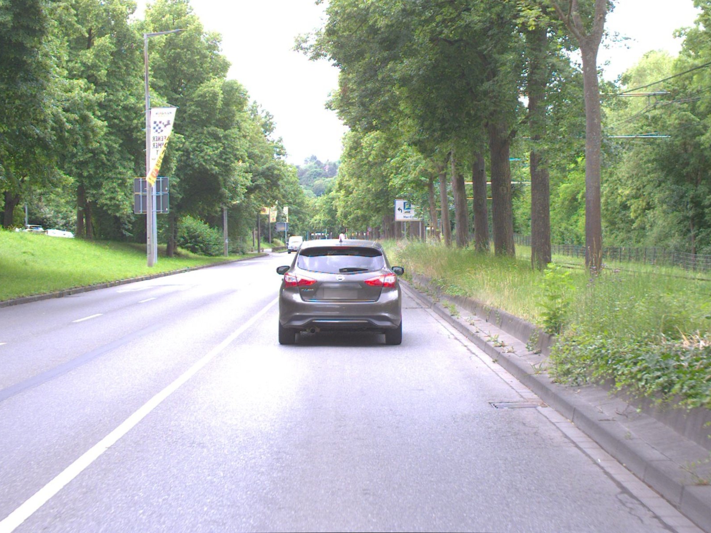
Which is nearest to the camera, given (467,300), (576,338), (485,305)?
(576,338)

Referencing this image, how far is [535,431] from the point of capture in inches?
474

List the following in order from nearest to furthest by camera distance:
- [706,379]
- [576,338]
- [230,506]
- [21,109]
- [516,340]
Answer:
[230,506], [706,379], [576,338], [516,340], [21,109]

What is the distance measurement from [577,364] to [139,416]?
5.08 m

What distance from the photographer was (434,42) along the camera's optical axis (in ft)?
123

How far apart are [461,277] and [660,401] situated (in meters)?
25.3

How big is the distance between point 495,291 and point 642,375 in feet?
52.6

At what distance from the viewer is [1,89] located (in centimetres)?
4036

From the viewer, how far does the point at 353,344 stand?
2158cm

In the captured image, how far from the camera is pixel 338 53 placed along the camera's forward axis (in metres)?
42.6

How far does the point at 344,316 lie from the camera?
810 inches

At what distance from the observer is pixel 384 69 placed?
40195 mm

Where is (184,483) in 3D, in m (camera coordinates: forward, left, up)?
(9.45, 1.06, -1.34)

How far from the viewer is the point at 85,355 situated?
19.4m

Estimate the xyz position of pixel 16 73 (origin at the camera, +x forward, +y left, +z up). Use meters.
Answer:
(35.68, 7.95, 4.50)

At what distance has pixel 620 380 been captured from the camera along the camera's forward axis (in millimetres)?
12717

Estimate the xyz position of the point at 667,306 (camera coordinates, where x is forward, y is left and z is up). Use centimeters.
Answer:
(1380, -283, -36)

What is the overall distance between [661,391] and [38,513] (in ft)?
15.8

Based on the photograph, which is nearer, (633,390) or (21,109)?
(633,390)

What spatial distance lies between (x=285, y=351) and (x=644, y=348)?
8.23m

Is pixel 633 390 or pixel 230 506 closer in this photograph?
pixel 230 506

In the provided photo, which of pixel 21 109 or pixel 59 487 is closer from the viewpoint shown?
pixel 59 487

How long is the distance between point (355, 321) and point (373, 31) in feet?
51.3
